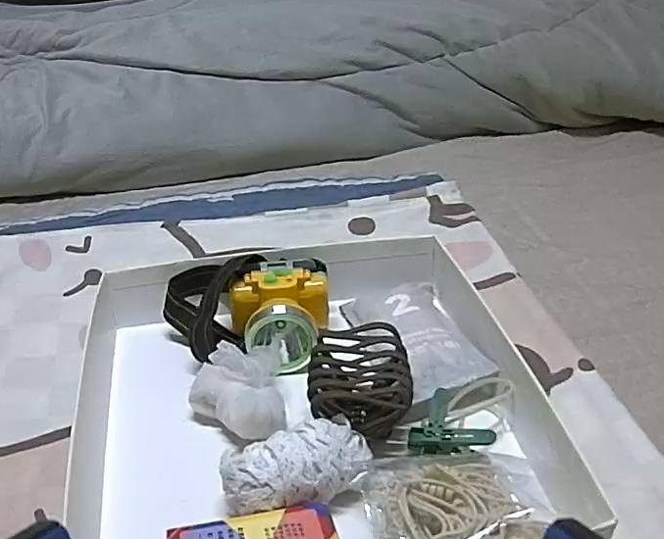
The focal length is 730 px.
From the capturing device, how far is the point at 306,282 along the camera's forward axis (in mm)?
532

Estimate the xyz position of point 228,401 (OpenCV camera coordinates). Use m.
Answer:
(-0.064, 0.081, 0.444)

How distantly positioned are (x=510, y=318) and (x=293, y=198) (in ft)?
0.968

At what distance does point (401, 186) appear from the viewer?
776 mm

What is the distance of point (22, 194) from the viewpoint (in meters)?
0.806

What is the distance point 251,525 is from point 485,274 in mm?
310

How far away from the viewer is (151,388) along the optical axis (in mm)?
500

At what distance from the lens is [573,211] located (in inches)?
29.57

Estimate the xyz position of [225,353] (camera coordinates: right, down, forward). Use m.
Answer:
(-0.069, 0.054, 0.470)

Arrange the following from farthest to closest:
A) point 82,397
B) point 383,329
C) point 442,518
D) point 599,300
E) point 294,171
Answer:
point 294,171
point 599,300
point 383,329
point 82,397
point 442,518

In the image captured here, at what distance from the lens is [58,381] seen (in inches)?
20.10

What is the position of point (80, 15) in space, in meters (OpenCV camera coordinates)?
(-0.347, -0.364, 0.943)

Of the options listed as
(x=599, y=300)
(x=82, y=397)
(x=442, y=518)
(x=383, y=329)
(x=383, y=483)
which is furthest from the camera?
(x=599, y=300)

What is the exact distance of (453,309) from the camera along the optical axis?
0.562 meters

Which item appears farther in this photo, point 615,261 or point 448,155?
point 448,155

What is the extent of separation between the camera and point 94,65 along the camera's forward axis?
849mm

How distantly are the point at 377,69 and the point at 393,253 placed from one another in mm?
361

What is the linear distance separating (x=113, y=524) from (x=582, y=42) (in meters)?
0.824

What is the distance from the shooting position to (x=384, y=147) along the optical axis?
87.4 cm

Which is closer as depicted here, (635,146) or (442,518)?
(442,518)

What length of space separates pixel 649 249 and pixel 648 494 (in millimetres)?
367

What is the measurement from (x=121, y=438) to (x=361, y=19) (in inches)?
24.72

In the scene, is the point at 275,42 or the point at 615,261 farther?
the point at 275,42
